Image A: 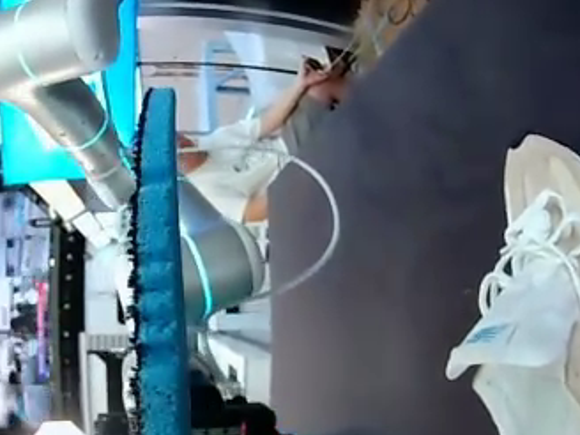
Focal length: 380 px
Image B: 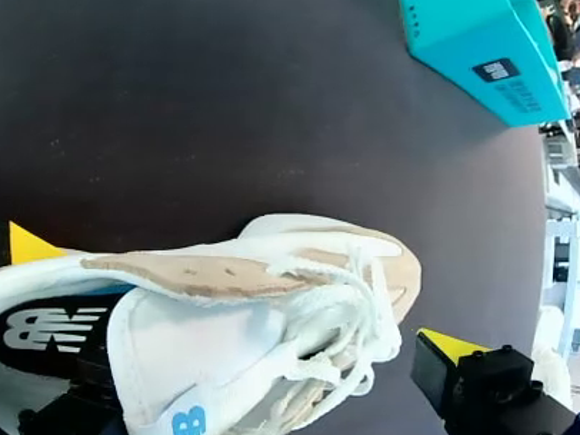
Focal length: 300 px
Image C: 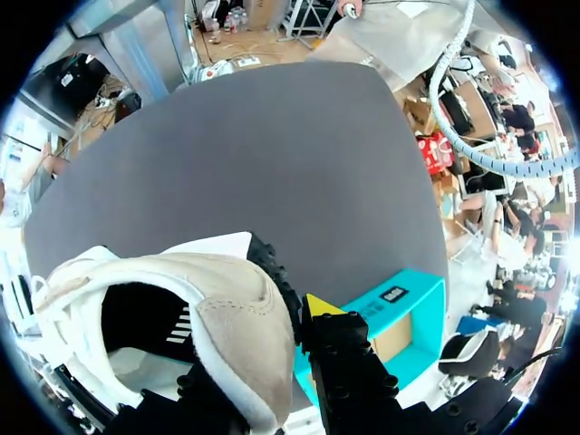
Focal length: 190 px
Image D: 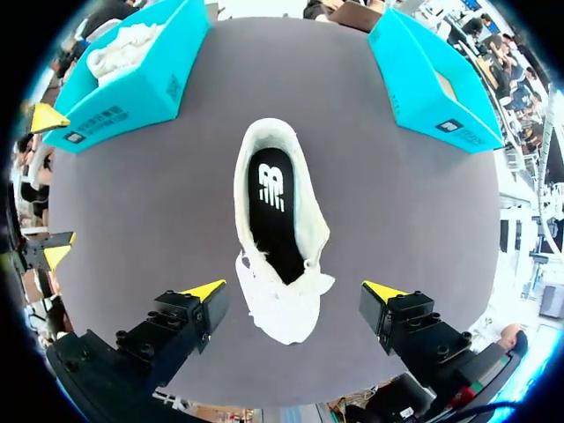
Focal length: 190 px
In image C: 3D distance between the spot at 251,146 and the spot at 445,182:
170 cm
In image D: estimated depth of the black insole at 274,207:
22 cm
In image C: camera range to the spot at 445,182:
123 cm
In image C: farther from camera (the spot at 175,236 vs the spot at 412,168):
the spot at 412,168
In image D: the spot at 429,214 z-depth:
31 cm
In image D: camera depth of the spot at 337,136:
28 cm
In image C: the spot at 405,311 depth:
29 cm
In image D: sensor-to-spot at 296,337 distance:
21 cm
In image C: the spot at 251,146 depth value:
38 cm
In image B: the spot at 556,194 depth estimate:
181 cm
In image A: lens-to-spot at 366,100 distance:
59 cm
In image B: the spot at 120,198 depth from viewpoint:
16 cm
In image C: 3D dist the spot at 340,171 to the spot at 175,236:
39 cm
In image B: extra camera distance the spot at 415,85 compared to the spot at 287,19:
8 cm
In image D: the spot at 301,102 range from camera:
27 cm
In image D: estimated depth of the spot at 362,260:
29 cm
